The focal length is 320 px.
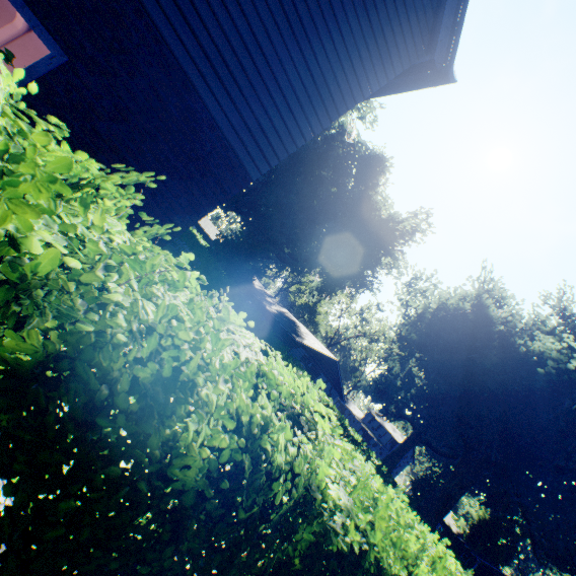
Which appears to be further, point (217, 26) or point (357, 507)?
point (217, 26)

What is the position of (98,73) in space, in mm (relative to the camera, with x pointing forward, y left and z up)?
(3484, 2007, 2289)

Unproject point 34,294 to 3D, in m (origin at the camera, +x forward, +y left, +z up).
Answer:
(1.07, 0.81, -0.02)

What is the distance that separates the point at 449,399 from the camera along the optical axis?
23.5 metres

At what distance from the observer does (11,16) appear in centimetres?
983

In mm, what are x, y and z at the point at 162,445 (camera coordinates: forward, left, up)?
(1396, 519, -658)

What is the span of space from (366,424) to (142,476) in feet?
276

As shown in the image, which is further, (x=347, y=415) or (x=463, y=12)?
(x=347, y=415)

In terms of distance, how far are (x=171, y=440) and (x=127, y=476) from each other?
0.36 metres

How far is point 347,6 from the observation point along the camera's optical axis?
13.9ft

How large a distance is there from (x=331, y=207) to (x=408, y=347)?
17.7 meters

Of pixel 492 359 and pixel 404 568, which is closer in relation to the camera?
pixel 404 568

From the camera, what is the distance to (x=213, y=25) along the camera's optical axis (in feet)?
12.2

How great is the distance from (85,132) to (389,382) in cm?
6802

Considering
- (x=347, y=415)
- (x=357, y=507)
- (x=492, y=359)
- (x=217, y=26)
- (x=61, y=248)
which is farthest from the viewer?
(x=347, y=415)

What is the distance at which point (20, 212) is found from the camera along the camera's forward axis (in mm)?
894

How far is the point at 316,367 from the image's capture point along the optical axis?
116 ft

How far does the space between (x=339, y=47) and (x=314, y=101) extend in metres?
0.78

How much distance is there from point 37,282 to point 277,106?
4.14 meters

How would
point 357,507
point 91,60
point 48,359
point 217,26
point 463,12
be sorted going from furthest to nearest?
point 463,12 > point 217,26 > point 91,60 > point 357,507 > point 48,359

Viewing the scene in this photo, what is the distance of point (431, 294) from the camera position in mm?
28747

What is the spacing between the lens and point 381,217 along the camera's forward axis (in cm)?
3668

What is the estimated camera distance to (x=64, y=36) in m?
3.27
